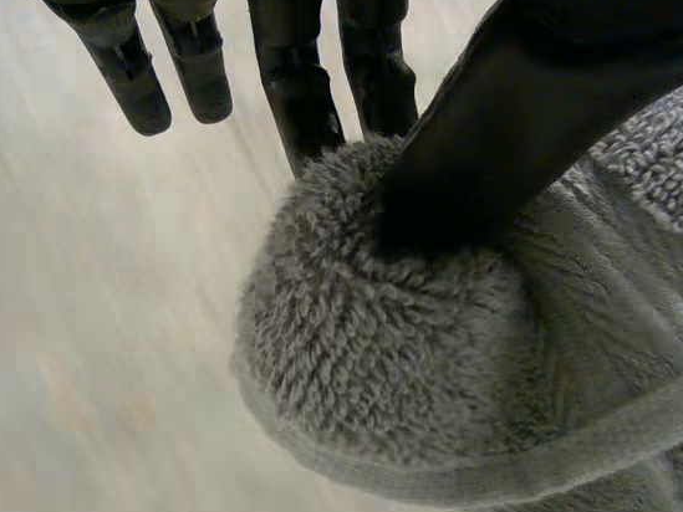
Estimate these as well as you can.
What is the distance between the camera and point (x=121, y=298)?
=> About 545 mm.
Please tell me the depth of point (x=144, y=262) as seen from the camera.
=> About 555 mm.
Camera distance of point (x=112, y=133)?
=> About 580 mm.
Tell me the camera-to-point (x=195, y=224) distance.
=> About 572 mm.
